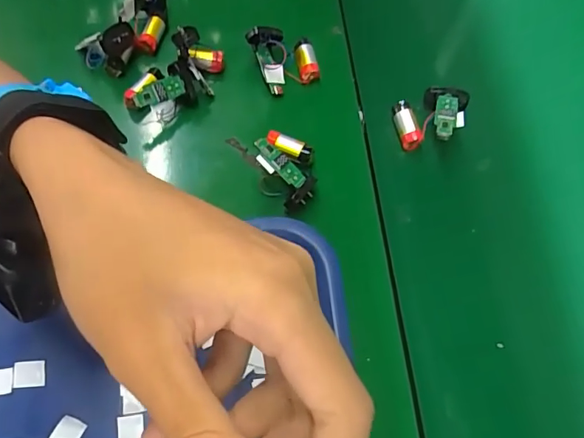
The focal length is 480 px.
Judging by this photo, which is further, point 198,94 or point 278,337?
point 198,94

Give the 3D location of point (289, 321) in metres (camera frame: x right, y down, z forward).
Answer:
(-0.001, 0.028, 0.132)

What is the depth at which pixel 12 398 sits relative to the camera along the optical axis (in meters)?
0.272

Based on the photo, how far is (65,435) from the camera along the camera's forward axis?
266 millimetres

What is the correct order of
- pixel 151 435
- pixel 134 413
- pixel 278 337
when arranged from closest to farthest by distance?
pixel 278 337
pixel 151 435
pixel 134 413

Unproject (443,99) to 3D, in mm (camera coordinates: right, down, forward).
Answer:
(116, -92, 397)

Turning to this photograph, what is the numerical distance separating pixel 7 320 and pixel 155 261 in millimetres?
196

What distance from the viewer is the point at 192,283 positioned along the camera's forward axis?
0.139 m

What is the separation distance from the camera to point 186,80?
0.377 metres

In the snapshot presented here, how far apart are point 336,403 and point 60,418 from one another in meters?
0.215

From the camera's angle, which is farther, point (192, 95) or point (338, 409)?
point (192, 95)

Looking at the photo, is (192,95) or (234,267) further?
(192,95)

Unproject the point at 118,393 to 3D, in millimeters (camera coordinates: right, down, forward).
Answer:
(-106, 107, 281)

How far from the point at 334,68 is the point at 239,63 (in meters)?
0.116

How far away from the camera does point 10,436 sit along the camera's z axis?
264mm

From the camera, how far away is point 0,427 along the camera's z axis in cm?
26.5

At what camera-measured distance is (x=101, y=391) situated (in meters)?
0.280

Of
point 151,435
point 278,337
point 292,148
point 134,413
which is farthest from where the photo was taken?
point 292,148

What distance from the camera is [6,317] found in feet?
0.917

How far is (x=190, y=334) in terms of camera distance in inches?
5.65

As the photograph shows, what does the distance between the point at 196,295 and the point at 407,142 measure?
0.948ft

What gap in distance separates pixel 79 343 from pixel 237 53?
0.319 meters

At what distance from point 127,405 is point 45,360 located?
0.060m
